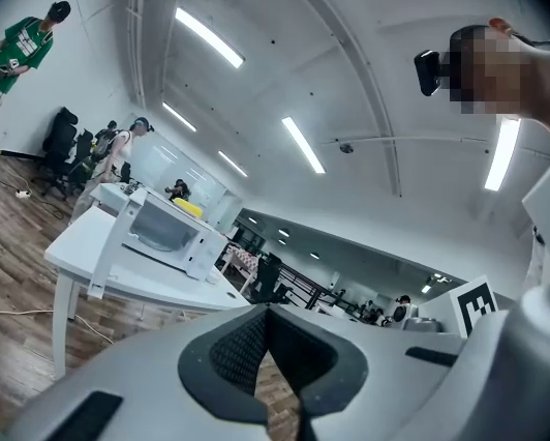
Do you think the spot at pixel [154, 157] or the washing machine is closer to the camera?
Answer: Not in frame.
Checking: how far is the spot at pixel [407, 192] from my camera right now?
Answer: 2.70 m.
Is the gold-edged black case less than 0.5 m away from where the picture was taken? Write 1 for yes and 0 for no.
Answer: Not found.
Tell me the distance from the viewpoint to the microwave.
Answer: 0.78 m.
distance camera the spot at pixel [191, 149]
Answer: 4.89 m.
